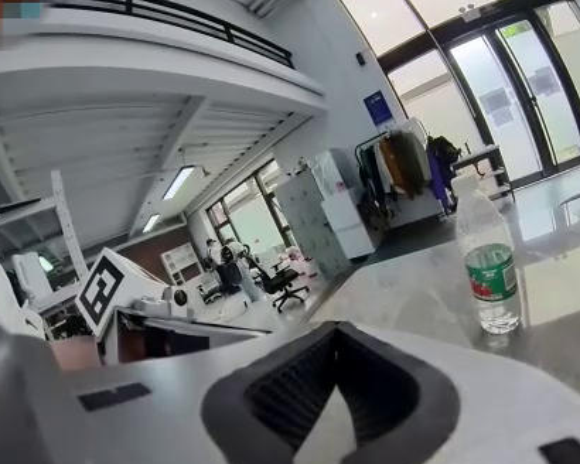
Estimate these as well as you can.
<question>Report the depth value at the spot at pixel (340, 270). A rough figure will do.</question>
<answer>Roughly 11 ft.</answer>
<question>Work out how far the spot at pixel (222, 197) is from the camera's viewpoint. A rough figure will do.</question>
<answer>Its depth is about 18 ft.</answer>
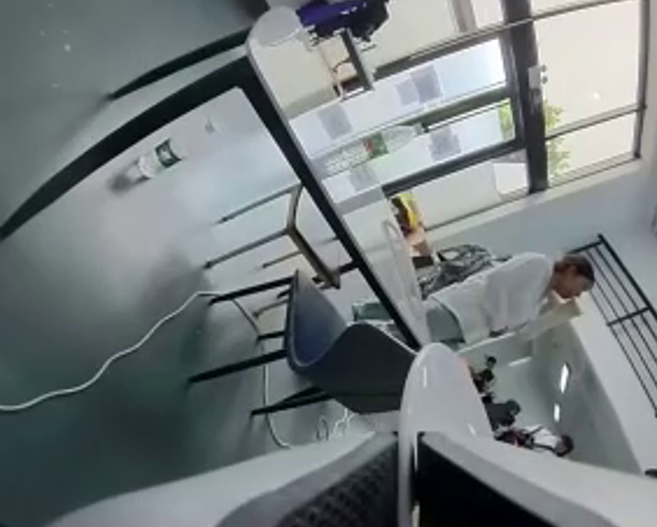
<question>Report the depth value at the spot at pixel (634, 294). A rough figure will do.</question>
<answer>Roughly 13 ft.</answer>
<question>Work out how far the spot at pixel (609, 453) is from the camera's viewpoint. A rough figure will do.</question>
<answer>Its depth is about 12 ft.</answer>
